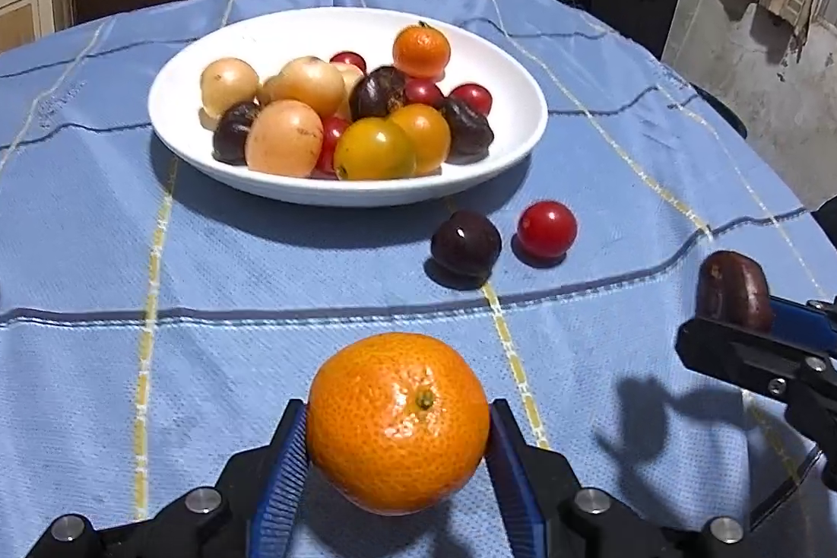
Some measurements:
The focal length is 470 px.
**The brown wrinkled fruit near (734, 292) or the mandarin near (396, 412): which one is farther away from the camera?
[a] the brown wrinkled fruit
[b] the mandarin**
[a]

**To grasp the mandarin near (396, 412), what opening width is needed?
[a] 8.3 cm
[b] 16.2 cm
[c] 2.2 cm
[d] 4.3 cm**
[d]

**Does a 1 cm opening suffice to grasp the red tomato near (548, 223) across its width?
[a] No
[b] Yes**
[a]

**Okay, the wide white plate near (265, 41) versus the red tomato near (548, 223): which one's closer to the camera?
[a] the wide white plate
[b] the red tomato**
[b]

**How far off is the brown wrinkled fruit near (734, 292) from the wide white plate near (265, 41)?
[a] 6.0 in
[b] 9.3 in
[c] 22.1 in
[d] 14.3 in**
[d]

